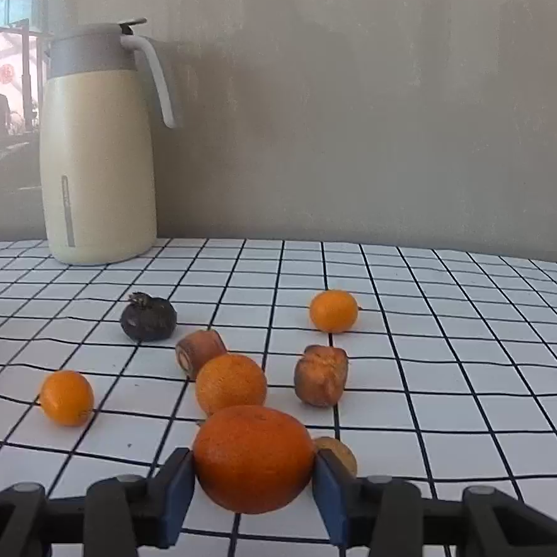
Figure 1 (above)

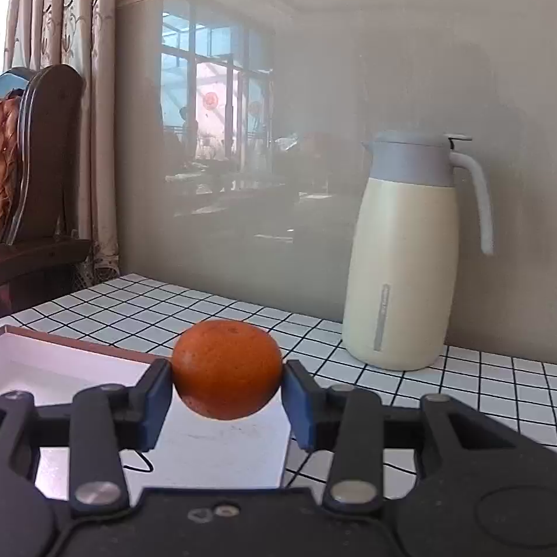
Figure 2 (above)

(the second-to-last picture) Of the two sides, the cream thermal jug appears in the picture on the left.
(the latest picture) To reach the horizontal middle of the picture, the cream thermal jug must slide left.
